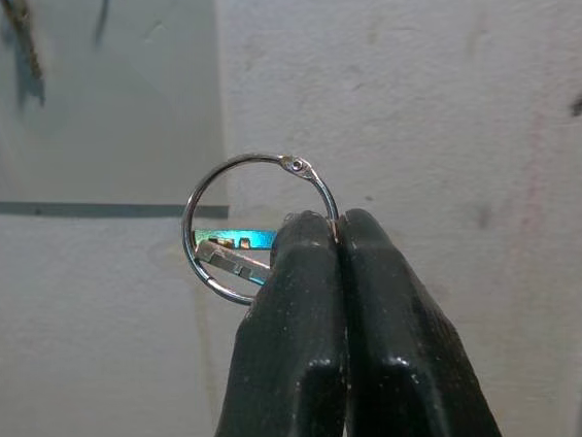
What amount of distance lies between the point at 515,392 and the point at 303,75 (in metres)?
0.281

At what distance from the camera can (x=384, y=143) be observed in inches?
10.42

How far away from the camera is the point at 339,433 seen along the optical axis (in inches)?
2.42

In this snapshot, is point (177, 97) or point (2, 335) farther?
point (2, 335)

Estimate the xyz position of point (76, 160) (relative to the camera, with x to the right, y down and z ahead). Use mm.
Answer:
(-147, -40, 286)

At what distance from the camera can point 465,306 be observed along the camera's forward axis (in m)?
0.299

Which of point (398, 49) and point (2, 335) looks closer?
point (398, 49)

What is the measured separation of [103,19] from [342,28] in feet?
0.473

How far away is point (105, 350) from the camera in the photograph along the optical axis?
353mm

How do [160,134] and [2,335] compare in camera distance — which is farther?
[2,335]

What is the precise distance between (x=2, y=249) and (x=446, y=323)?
35.9cm

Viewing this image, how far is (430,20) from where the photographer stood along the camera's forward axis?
23.7cm

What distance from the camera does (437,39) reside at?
0.788 feet

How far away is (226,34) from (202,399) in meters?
0.288

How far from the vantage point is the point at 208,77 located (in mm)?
259

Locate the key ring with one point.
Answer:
(258,228)

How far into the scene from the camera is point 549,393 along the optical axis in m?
0.317

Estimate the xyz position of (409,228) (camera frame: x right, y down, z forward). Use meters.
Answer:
(0.080, 0.006, 0.283)
